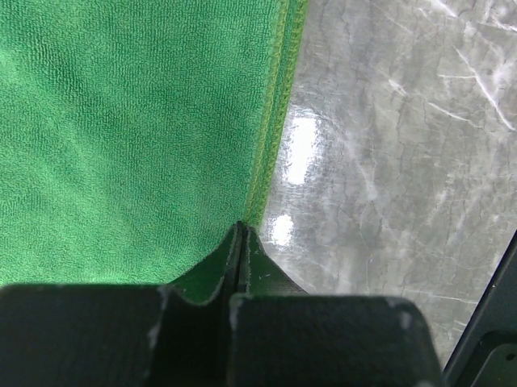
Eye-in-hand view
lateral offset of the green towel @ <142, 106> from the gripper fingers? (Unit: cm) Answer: 4.4 cm left or so.
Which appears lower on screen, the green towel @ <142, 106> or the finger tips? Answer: In the image, the finger tips appear lower than the green towel @ <142, 106>.
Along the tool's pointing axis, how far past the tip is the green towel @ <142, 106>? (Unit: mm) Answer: Looks like 34 mm.
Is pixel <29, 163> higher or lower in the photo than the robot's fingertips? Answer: In the photo, pixel <29, 163> appears higher than the robot's fingertips.
